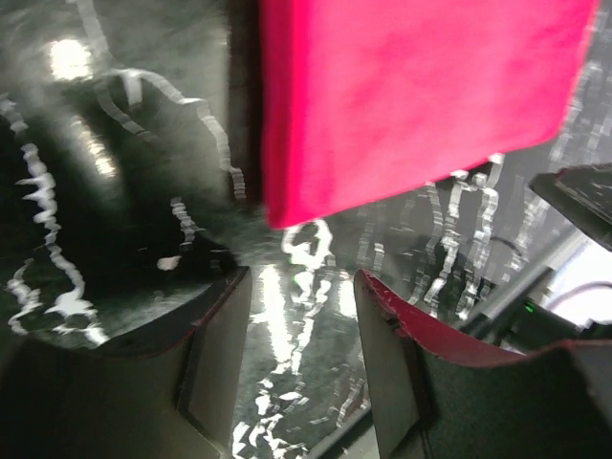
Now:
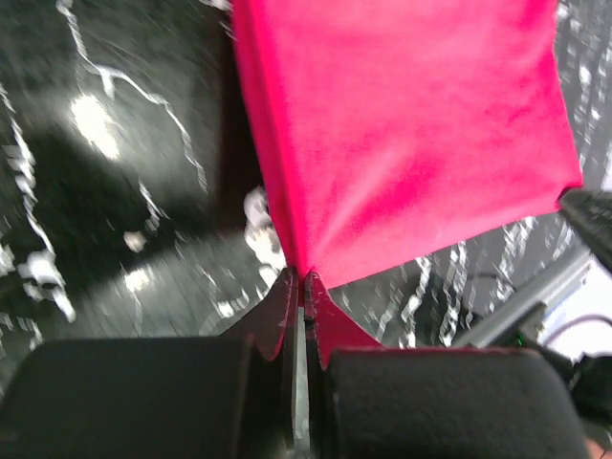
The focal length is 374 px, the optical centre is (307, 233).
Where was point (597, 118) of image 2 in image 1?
out of view
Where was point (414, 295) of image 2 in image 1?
[438, 276]
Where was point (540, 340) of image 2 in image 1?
[545, 305]
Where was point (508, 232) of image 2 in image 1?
[529, 205]
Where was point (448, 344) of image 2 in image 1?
[463, 317]
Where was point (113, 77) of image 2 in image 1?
[138, 77]
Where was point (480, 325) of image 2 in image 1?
[491, 294]
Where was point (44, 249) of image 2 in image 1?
[71, 280]
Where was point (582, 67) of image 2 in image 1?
out of view
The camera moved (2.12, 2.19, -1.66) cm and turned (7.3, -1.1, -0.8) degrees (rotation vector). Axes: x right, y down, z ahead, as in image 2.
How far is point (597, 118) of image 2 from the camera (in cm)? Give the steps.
Same point in image 1: out of view, so can't triangulate
Estimated depth: about 43.7 cm
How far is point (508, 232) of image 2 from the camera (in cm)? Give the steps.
Same point in image 1: (529, 205)
Lens distortion: small
With the camera's turn undone = (529, 205) rotated by (-7.3, 1.1, 0.8) degrees = (539, 256)
Shift in x = 539 - 508 = 31 px
Pixels from centre = 539 - 307 = 232 px
Depth = (focal length * move right - pixels from centre * move ahead) / shift = (374 * 2.12 - 232 * (-1.66)) / 31 = (792.88 - (-385.12)) / 31 = 1178 / 31 = 38.0 cm
